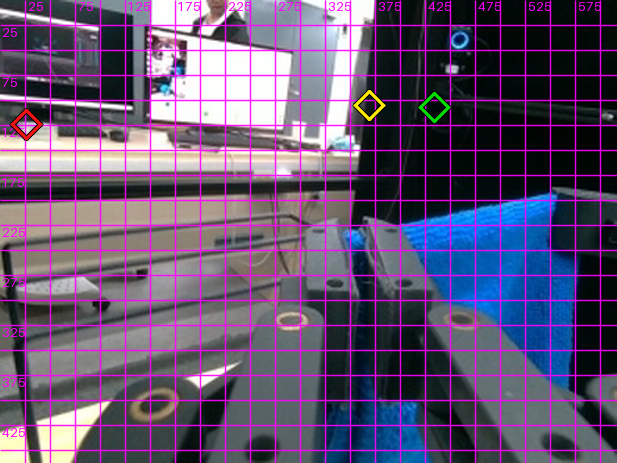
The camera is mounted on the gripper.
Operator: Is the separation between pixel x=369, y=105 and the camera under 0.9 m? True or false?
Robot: False.
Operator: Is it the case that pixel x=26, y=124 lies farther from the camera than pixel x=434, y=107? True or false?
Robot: False.
